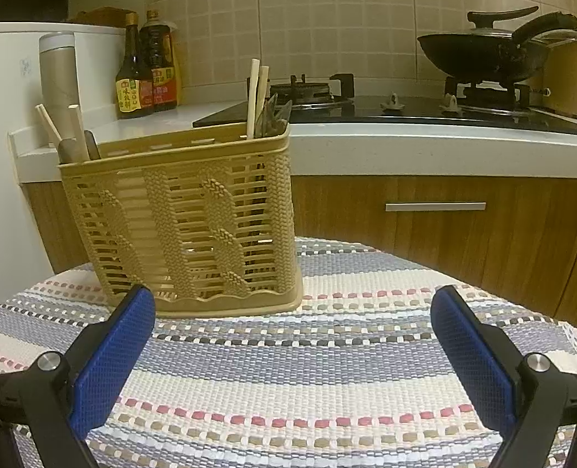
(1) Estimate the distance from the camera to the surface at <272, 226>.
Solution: ~24.1 cm
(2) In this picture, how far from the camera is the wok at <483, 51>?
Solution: ~48.6 cm
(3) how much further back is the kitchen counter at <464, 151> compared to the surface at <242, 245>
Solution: ~12.0 cm
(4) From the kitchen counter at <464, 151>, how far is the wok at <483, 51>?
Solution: ~29.9 cm
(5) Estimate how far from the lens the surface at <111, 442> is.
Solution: ~16.4 cm
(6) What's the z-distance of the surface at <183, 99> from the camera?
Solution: ~94.0 cm
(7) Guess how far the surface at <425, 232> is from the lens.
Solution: ~43.7 cm
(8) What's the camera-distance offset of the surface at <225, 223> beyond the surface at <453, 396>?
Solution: ~5.4 cm
